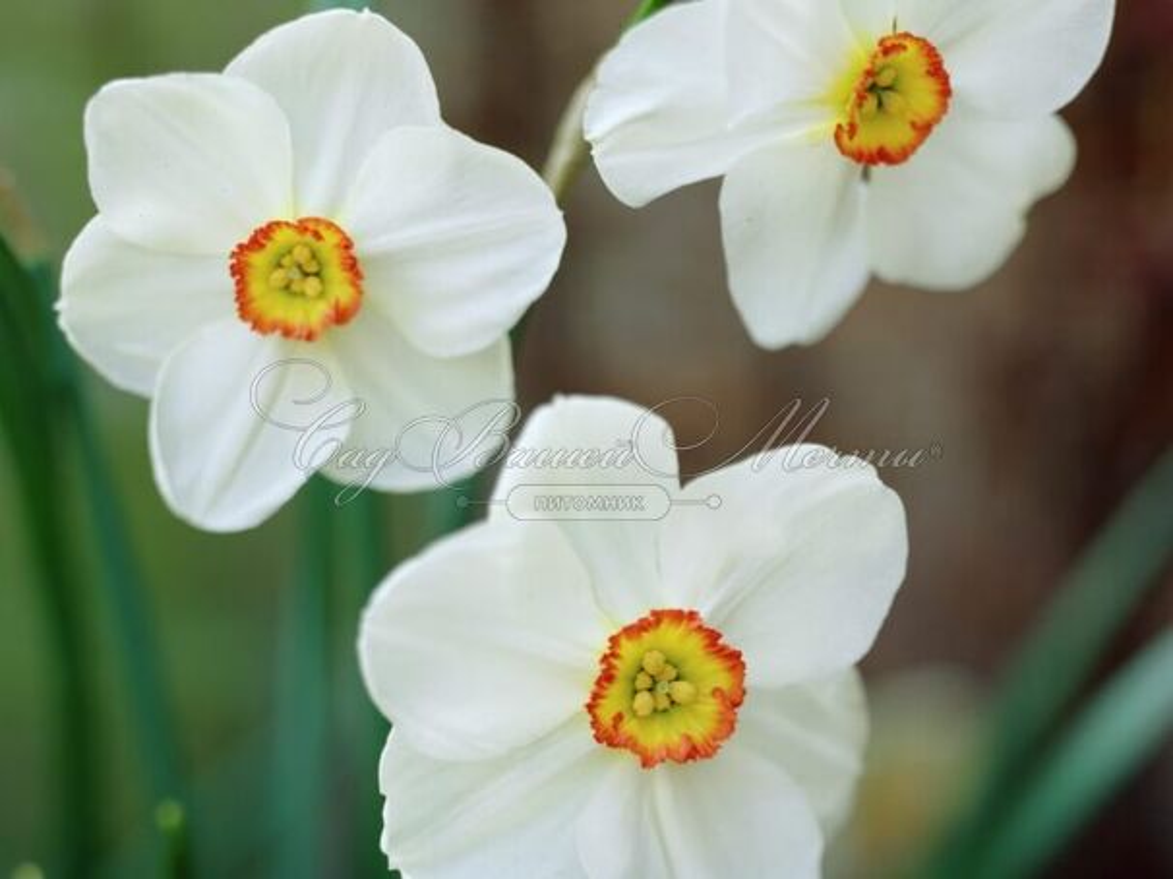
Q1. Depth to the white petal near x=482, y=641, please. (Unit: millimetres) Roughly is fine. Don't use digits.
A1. Two hundred twenty-three millimetres.

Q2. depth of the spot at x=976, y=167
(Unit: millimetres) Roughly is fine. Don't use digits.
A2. Two hundred sixty millimetres.

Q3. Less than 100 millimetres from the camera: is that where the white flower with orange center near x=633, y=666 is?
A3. No.

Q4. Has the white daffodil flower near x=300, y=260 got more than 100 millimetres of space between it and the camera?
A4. Yes.

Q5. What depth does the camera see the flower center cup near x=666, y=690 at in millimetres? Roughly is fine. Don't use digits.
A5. Two hundred thirty-one millimetres.

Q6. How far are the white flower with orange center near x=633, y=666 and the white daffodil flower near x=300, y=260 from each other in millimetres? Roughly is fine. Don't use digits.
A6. Fifty-two millimetres.

